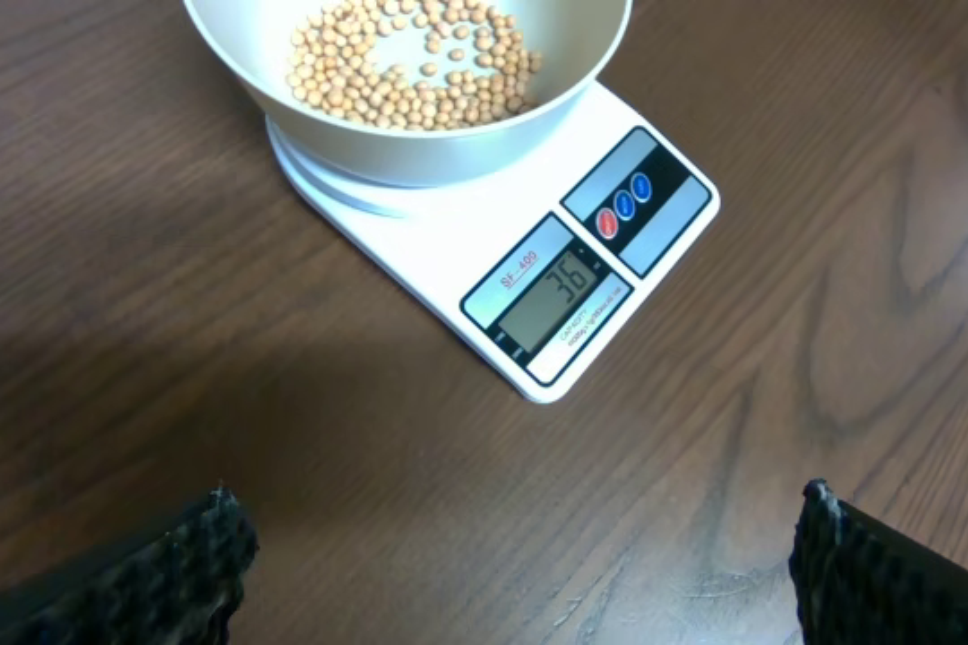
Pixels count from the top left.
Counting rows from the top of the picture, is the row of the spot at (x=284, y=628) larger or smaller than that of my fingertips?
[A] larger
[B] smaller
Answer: [A] larger
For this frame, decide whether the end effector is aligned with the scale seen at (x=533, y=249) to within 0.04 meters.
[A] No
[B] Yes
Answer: [B] Yes
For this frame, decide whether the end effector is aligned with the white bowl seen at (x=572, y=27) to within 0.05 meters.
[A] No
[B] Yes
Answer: [A] No
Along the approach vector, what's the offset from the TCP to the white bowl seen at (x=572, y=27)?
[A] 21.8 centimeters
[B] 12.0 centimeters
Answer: [A] 21.8 centimeters
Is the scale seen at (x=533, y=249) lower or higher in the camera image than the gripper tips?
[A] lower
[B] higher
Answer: [B] higher
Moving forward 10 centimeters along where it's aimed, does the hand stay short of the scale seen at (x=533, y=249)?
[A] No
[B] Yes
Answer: [B] Yes
